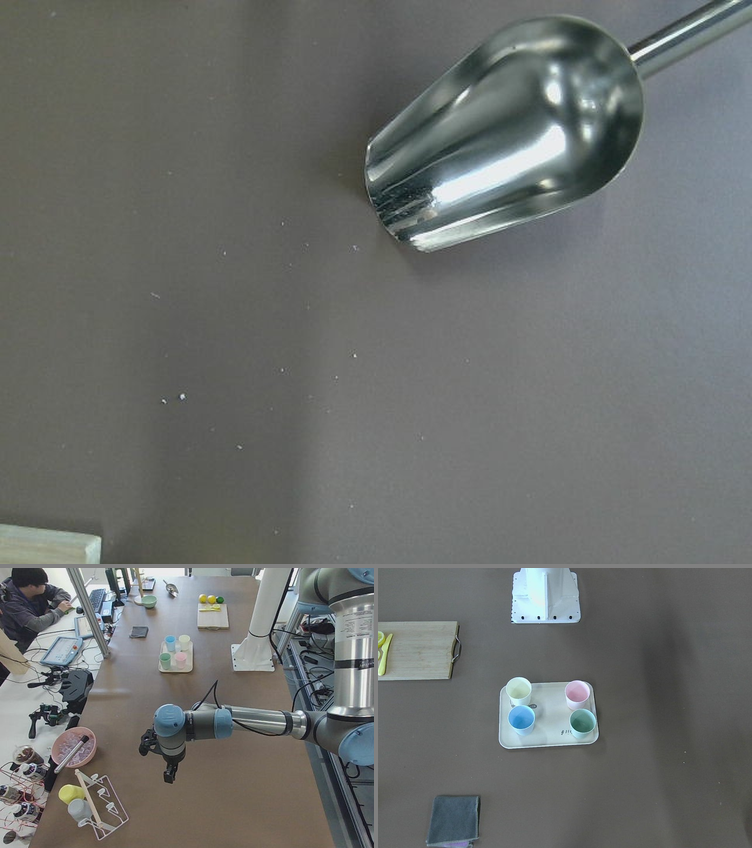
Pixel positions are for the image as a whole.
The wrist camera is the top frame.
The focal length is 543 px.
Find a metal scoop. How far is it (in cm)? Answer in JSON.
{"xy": [511, 130], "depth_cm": 29.2}
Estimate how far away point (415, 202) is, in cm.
30.2
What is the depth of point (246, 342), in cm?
31.5
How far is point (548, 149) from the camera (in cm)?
29.2
